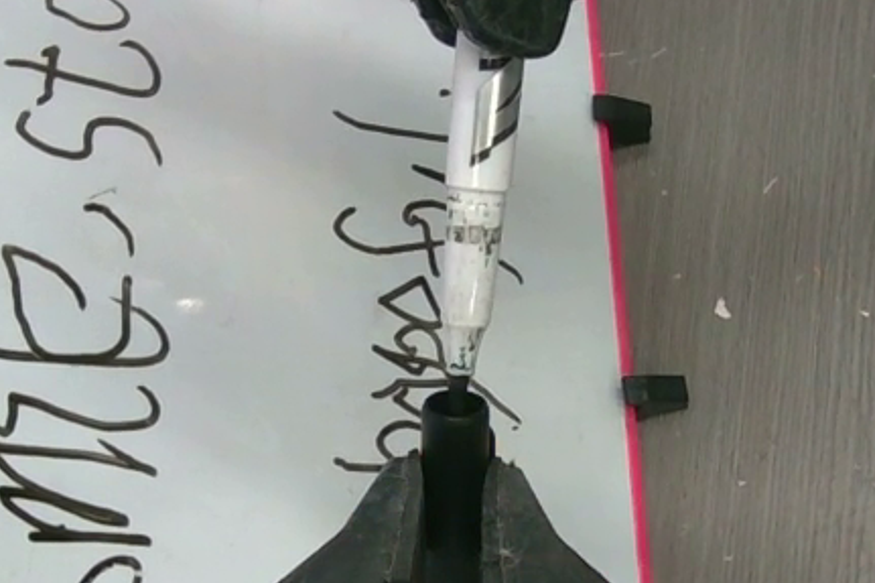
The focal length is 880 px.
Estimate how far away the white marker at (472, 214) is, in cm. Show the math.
Physical span ≈ 4.8 cm
Endpoints: (456, 377), (489, 56)
Span in pixels = √((489 − 456)² + (377 − 56)²) = 323 px
Distance from the camera = focal length × physical span / span in pixels = 880 × 4.8 / 323 = 13.1 cm
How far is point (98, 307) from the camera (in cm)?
29.8
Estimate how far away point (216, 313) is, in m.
0.32
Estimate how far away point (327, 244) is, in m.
0.35
